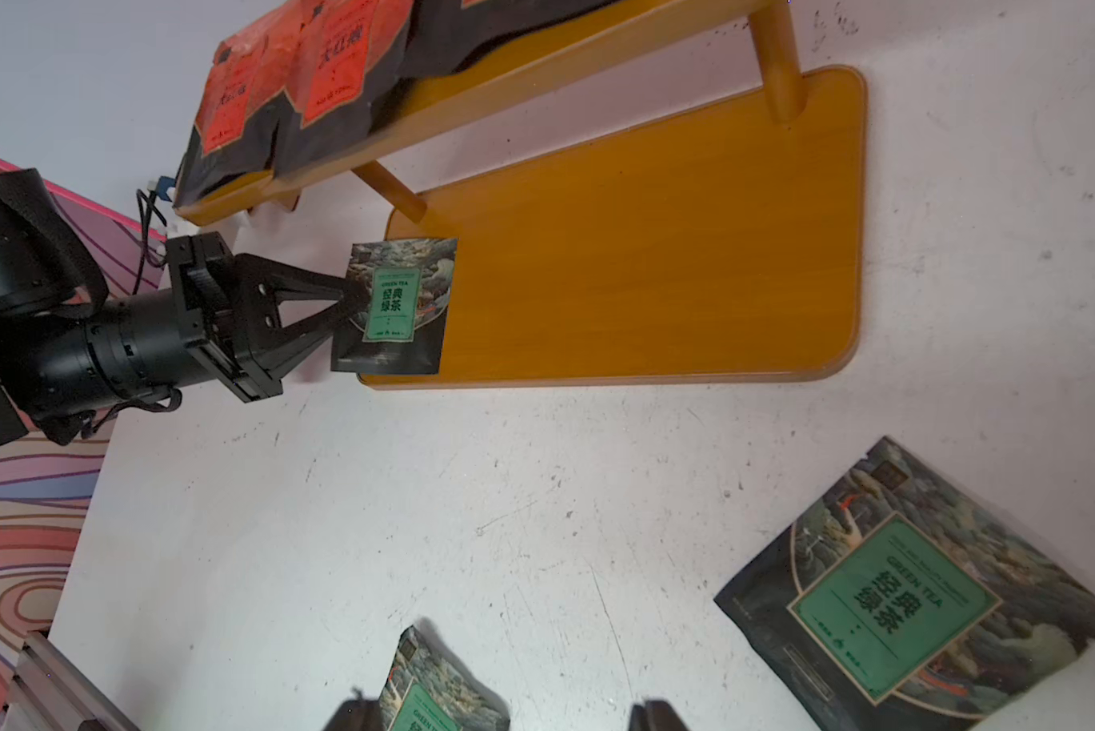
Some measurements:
* **required jaw opening for the green label near column 894, row 601:** 4.9 cm
* **the green label near column 894, row 601 depth:** 18.6 cm
